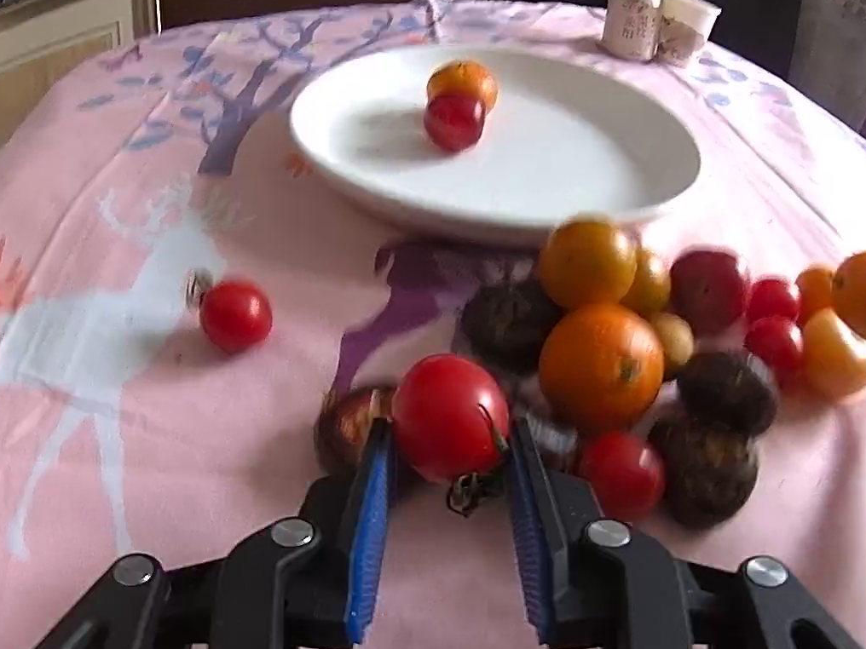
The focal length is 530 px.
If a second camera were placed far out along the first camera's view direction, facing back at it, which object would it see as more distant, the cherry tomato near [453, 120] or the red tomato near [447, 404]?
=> the red tomato
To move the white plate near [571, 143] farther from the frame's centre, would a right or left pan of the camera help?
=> left
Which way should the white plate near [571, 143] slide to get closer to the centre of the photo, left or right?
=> left
